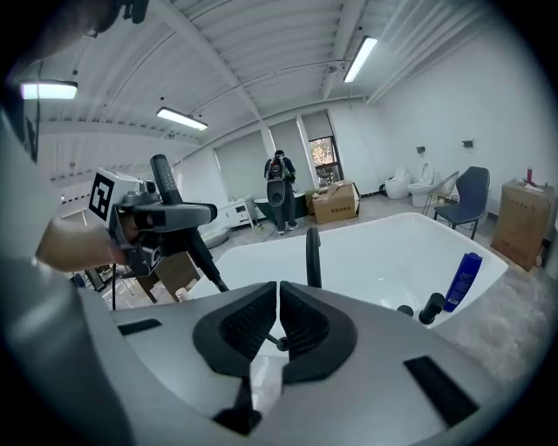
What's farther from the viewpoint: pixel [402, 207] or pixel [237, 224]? Pixel [237, 224].
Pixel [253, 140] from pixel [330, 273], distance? 372 centimetres.
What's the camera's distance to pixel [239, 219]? 347 centimetres.
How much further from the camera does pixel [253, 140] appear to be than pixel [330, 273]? 256 centimetres.
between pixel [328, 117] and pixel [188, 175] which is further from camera Pixel [188, 175].
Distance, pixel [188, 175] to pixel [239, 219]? 235 centimetres.
